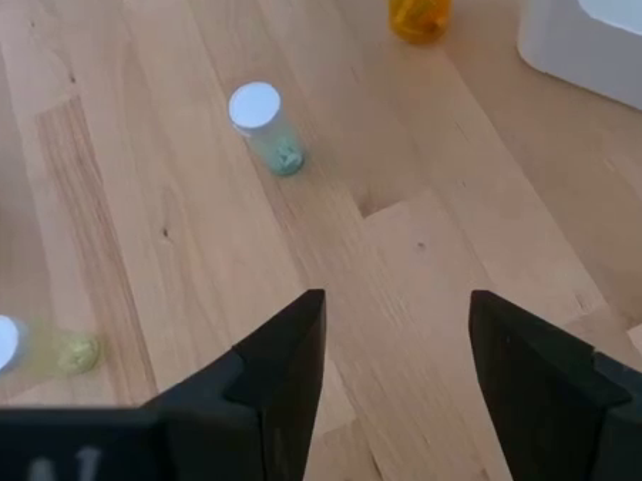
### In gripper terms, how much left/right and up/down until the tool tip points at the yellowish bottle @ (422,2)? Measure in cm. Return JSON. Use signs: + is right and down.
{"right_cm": 2.4, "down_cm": -8.5}

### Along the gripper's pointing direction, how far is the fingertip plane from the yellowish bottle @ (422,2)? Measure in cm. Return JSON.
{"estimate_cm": 19.8}

